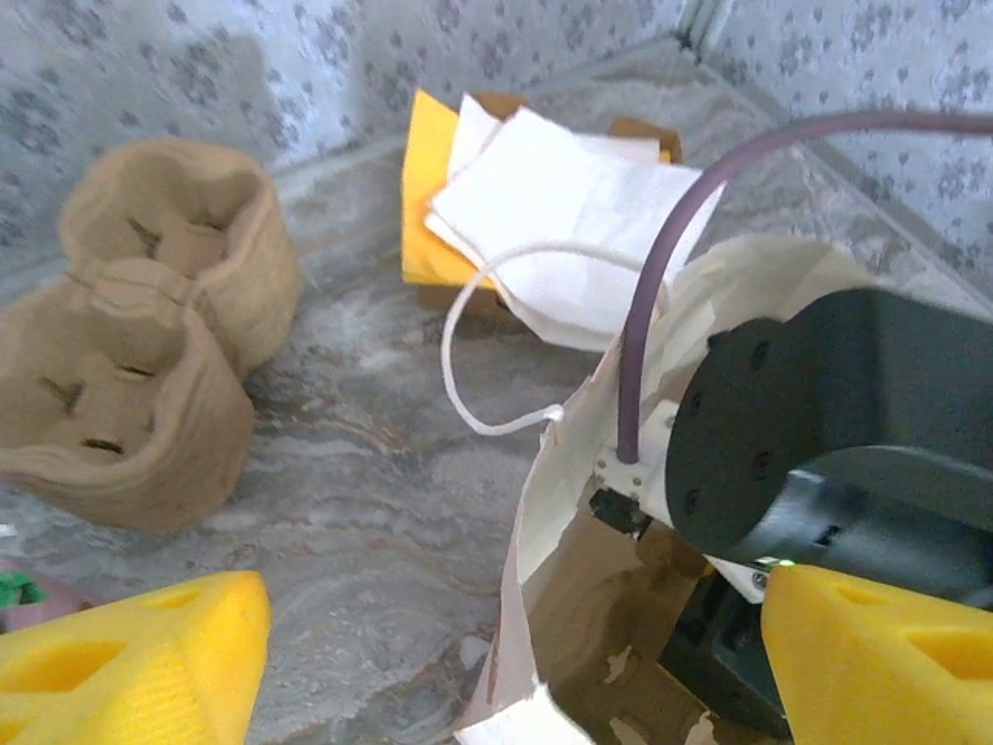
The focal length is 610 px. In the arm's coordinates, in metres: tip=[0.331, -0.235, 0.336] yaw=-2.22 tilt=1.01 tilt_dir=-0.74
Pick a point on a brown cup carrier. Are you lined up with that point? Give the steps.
Brown cup carrier: at (129, 415)
Going straight down, the gripper lands at: (440, 711)
Gap right in the image: about -0.181 m
Gap up in the image: about 0.134 m
Image right, in the arm's axes = (cos(yaw), sin(yaw)) = (cos(-2.22), sin(-2.22)) = (-0.605, -0.797)
Image up, in the arm's axes = (-sin(yaw), cos(yaw)) = (0.797, -0.605)
Move = gap right * image right + gap up * image up = -0.181 * (-0.605, -0.797) + 0.134 * (0.797, -0.605) = (0.216, 0.063) m
Target = tip + move = (0.331, -0.235) + (0.216, 0.063) = (0.547, -0.172) m
Distance to move = sqrt(0.216^2 + 0.063^2) = 0.225 m
Lined up (within 0.02 m)? 0.225 >= 0.02, so no
